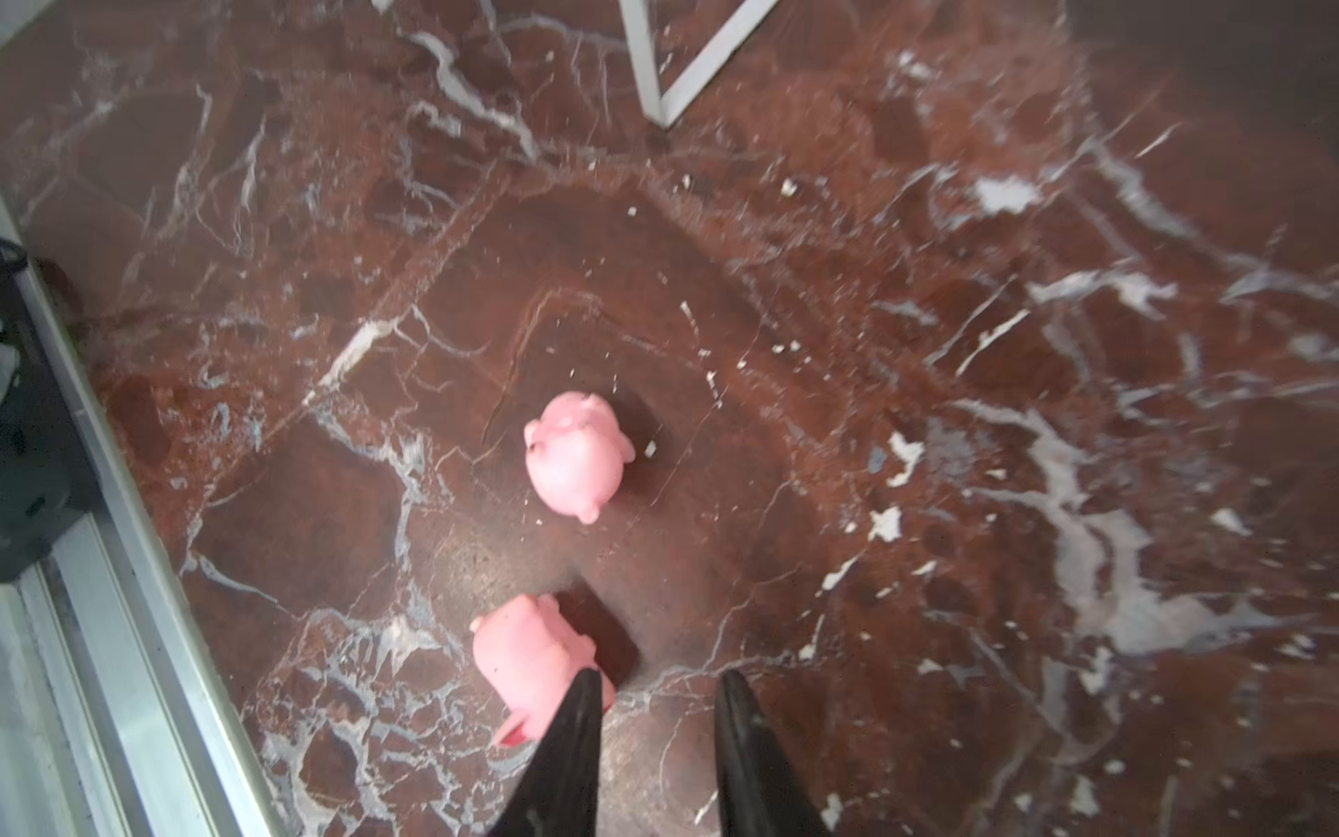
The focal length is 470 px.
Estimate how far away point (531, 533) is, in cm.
17.6
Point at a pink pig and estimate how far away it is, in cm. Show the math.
Pixel: (579, 448)
Endpoints: (542, 500), (608, 403)
Size in pixels = √((608 - 542)² + (500 - 403)²) = 117 px
Actual size ≈ 3.6 cm
Distance = focal length × actual size / size in pixels = 470 × 3.6 / 117 = 14.5 cm
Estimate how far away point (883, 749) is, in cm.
14.1
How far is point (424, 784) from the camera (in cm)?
16.1
